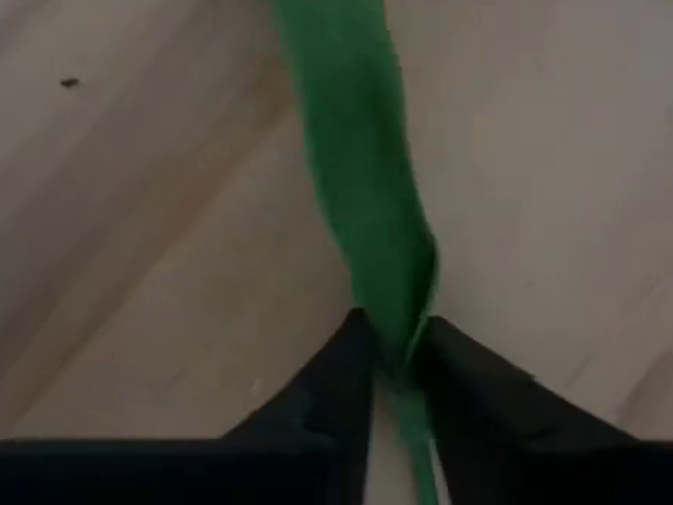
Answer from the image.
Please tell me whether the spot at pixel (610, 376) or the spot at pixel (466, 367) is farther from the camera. The spot at pixel (610, 376), it's more distant.
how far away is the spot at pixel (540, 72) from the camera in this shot The spot at pixel (540, 72) sits about 10 cm away.
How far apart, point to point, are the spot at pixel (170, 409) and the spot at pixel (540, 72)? Best guess: 10 cm.
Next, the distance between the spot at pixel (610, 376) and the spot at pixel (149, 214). roughly 10 cm
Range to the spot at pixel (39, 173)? The spot at pixel (39, 173) sits about 9 cm away.
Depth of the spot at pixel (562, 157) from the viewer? Its depth is about 10 cm.
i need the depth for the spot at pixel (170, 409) 9 cm from the camera.
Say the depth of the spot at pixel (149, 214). Maybe 9 cm.
